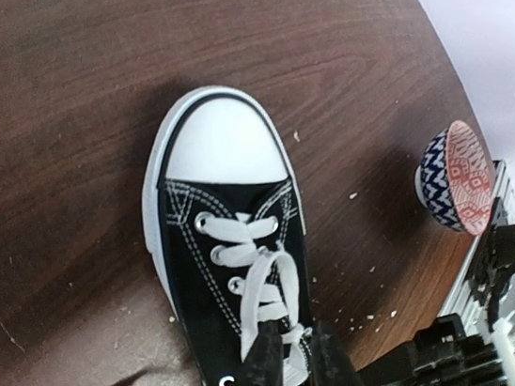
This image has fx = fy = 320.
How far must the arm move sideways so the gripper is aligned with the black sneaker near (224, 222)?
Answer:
Left by 3.2 cm.
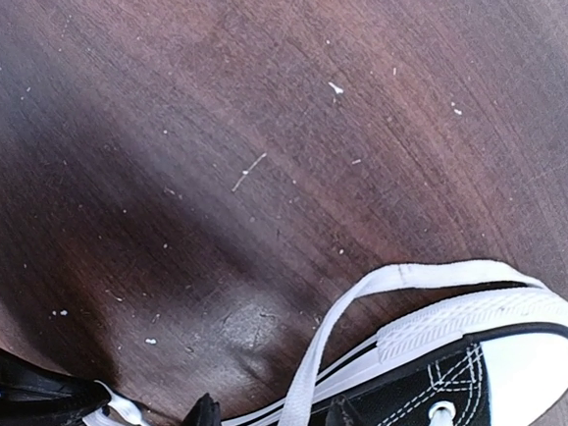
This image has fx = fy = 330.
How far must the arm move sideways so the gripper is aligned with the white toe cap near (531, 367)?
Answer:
Right by 9.9 cm.
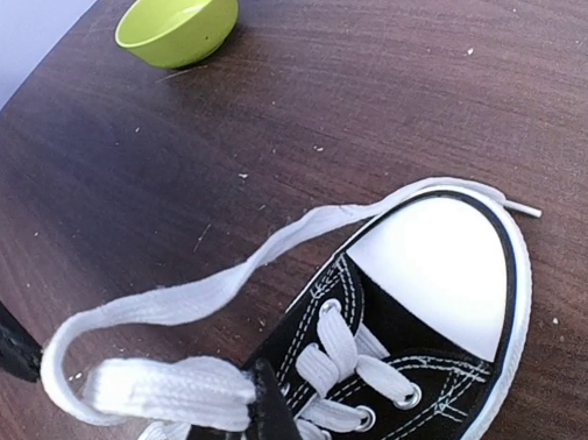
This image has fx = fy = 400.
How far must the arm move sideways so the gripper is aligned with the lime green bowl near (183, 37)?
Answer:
Left by 4.3 cm.
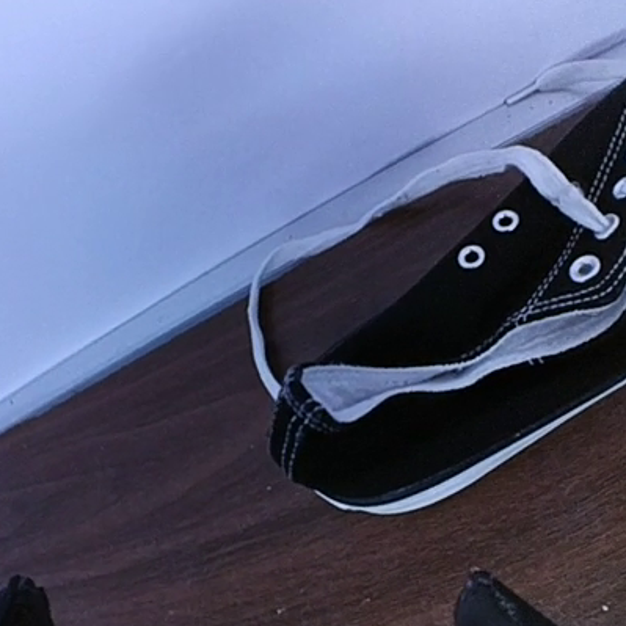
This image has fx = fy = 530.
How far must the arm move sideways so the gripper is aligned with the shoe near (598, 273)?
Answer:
Right by 9.8 cm.
